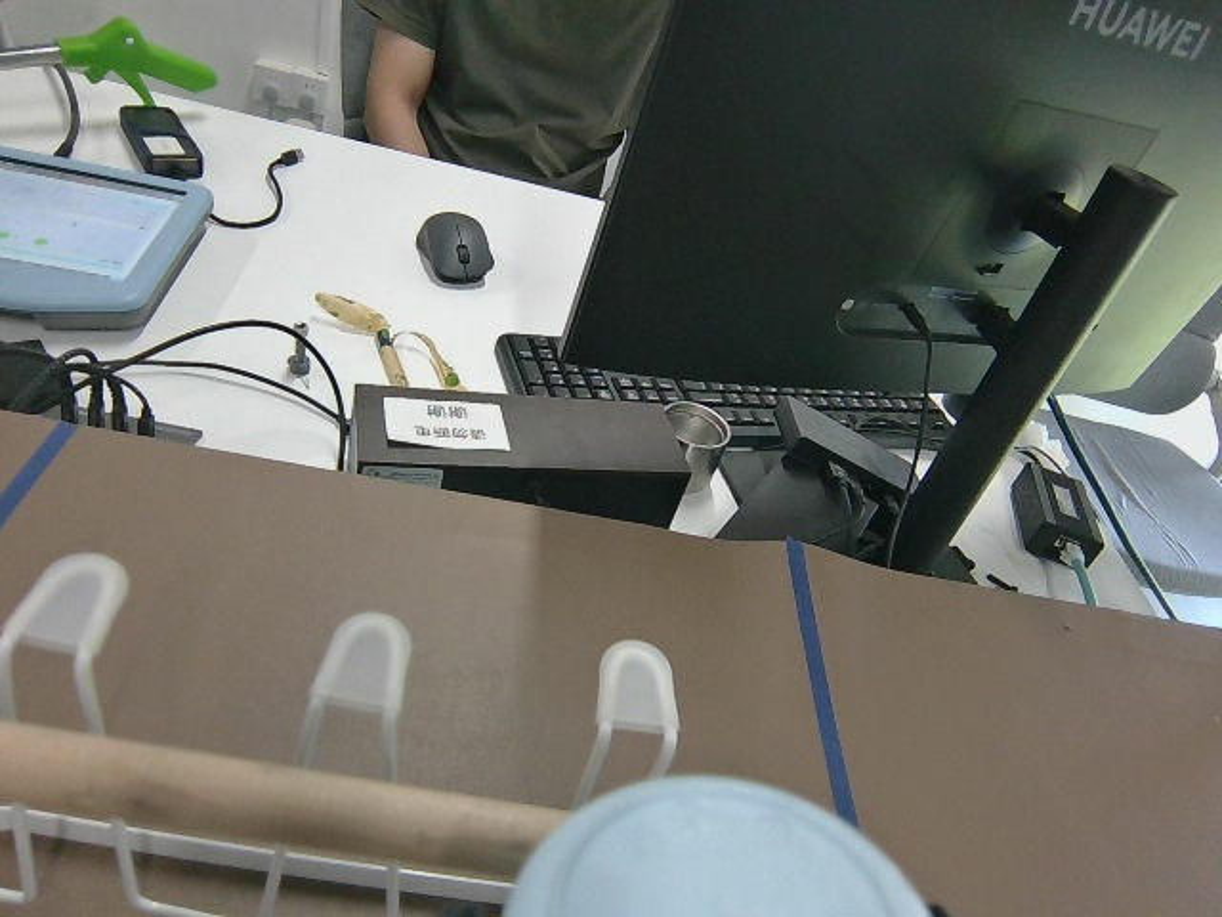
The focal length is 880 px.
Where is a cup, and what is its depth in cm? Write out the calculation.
Pixel: (701, 430)
Opposite edges: (692, 401), (712, 475)
Size in pixels = √((712 - 692)² + (475 - 401)²) = 77 px
Physical size ≈ 6.3 cm
Distance = focal length × physical size / size in pixels = 880 × 6.3 / 77 = 72.0 cm
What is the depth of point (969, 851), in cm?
40.0
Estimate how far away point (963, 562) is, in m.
0.723
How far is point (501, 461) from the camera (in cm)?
57.6
